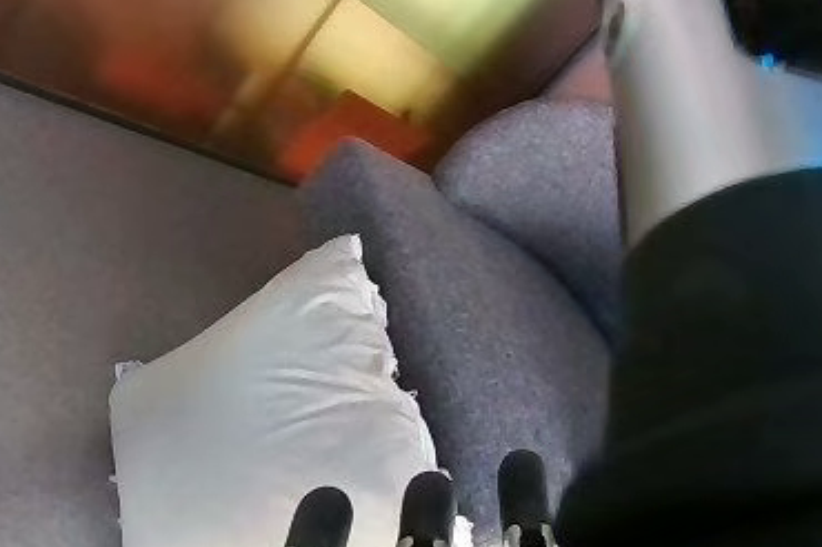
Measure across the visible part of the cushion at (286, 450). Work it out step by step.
Physical span ≈ 33.3 cm
Endpoints: (118, 521), (414, 398)
Apparent span = sqrt((414 - 118)^2 + (521 - 398)^2) = 321 px
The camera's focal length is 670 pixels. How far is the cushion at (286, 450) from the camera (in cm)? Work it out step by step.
Distance from the camera = focal length * physical span / apparent span = 670 * 33.3 / 321 = 69.5 cm
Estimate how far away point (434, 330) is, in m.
0.769
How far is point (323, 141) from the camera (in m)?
1.465
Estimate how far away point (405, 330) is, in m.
0.769
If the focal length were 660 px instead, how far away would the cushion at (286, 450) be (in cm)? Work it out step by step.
Distance from the camera = focal length * physical span / apparent span = 660 * 33.3 / 321 = 68.5 cm
